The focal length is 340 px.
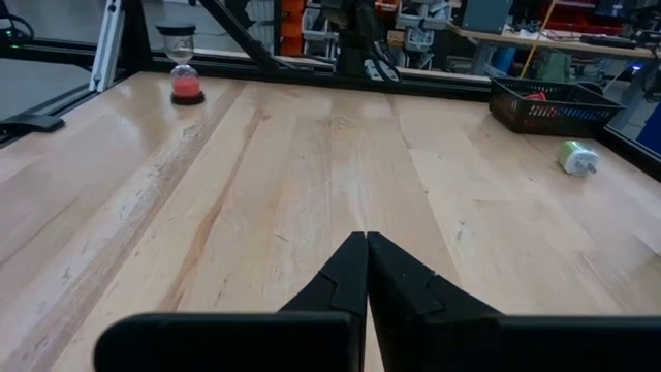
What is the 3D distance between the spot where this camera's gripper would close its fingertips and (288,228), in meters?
0.167

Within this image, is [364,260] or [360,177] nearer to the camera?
[364,260]

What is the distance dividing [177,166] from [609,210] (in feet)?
1.434

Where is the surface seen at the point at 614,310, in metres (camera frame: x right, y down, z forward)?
(0.196, 0.085, 0.230)

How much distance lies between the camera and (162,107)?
44.4 cm

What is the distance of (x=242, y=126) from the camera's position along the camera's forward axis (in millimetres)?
419

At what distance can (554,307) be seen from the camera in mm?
228

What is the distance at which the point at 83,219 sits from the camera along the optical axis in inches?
10.04

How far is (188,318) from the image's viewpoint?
1.37 inches

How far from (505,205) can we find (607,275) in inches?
3.79

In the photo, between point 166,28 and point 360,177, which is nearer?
point 360,177

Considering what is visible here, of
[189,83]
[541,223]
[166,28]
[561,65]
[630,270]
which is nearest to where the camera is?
[630,270]

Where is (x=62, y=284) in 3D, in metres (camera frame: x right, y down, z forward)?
(-0.168, 0.060, 0.206)

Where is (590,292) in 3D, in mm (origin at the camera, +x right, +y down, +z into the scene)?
(188, 76, 242)

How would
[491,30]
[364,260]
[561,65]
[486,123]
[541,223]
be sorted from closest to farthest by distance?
1. [364,260]
2. [541,223]
3. [486,123]
4. [491,30]
5. [561,65]

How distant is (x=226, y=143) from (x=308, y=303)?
0.346 metres

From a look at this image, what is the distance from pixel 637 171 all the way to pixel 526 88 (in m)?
0.200

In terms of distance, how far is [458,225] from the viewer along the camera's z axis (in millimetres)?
292

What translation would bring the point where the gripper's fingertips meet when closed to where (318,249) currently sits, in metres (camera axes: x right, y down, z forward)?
(-0.021, 0.028, 0.144)

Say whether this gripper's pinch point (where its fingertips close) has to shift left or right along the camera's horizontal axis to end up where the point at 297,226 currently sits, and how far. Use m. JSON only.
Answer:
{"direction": "left", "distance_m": 0.038}

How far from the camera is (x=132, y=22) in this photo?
51.7 cm

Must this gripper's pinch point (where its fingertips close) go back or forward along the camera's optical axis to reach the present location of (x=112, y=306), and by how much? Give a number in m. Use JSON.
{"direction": "forward", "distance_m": 0.088}

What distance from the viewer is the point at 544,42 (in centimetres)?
185.1

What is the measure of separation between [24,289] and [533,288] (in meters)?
0.335

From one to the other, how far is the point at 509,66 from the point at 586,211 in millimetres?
3653

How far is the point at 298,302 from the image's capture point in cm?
6.2

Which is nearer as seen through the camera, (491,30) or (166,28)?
(166,28)
